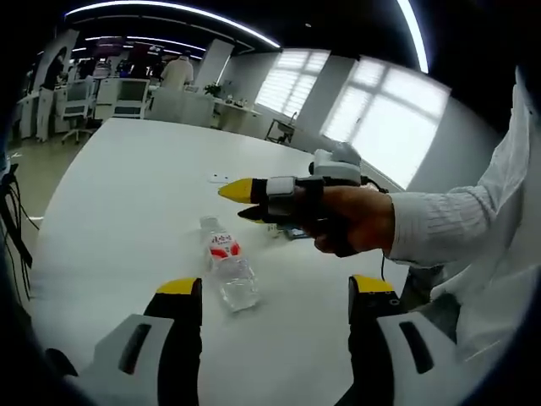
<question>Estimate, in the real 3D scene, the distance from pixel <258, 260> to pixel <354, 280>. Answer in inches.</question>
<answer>~10.0 inches</answer>
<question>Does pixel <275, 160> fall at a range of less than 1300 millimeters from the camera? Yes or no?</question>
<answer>Yes</answer>
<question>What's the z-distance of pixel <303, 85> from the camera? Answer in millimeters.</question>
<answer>~3162 millimeters</answer>
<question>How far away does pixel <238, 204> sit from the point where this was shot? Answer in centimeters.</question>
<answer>~45.3 centimeters</answer>
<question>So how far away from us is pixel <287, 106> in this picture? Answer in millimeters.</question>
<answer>~3494 millimeters</answer>
